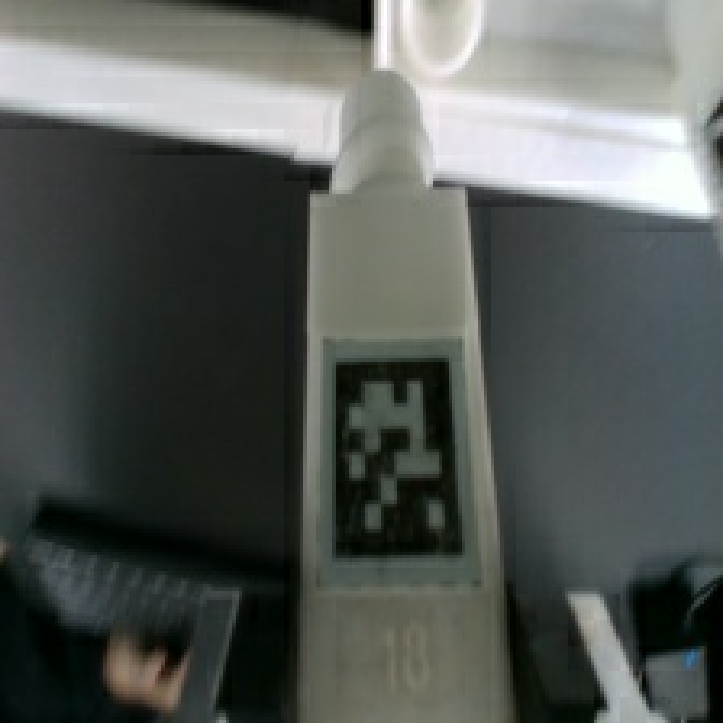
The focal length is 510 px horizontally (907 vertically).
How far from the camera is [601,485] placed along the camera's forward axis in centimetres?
39.1

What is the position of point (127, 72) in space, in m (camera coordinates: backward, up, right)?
(-0.221, 0.069, -0.103)

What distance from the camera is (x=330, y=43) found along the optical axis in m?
0.234

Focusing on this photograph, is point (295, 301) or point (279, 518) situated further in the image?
point (279, 518)

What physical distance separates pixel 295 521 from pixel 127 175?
0.224m

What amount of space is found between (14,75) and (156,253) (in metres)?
0.099

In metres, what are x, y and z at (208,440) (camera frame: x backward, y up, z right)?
(-0.402, -0.038, -0.125)

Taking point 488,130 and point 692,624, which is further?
point 692,624

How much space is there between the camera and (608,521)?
1.356ft

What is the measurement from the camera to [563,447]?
0.373m

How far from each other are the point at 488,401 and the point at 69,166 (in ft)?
0.898

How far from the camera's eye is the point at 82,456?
427 mm

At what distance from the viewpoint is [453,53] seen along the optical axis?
21.1 centimetres

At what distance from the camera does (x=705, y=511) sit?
39.7 cm

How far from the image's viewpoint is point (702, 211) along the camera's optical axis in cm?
23.4

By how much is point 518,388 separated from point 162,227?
23.5 cm

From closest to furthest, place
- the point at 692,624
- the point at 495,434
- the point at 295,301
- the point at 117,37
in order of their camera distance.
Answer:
the point at 117,37 < the point at 295,301 < the point at 495,434 < the point at 692,624

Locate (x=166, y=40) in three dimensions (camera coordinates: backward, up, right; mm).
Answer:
(-223, 77, -88)

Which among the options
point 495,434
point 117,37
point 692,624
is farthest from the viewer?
point 692,624

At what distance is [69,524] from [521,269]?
1.389 feet

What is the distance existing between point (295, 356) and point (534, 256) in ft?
0.521

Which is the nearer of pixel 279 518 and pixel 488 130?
pixel 488 130

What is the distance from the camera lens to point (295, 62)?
226mm
